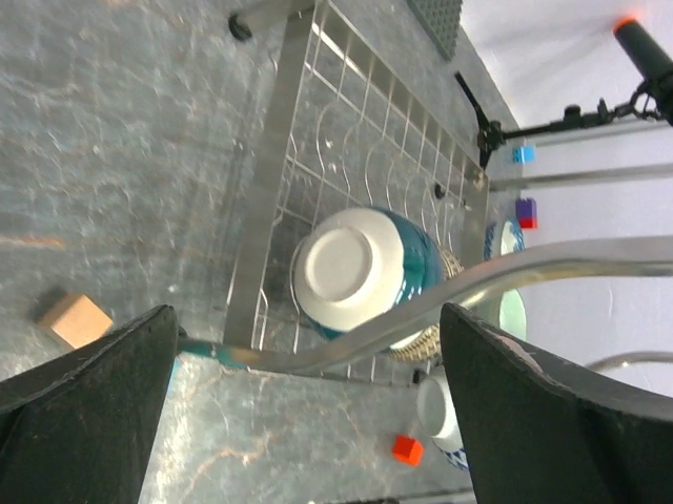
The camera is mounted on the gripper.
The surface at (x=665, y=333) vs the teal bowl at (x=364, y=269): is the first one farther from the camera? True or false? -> true
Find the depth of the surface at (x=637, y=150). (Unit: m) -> approximately 0.890 metres
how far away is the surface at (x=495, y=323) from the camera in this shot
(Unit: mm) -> approximately 648 millimetres
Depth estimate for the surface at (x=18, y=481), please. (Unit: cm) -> approximately 6.5 centimetres
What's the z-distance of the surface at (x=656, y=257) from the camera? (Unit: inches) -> approximately 5.9 inches
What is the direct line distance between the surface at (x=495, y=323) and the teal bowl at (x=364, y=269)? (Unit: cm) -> approximately 40.6 centimetres
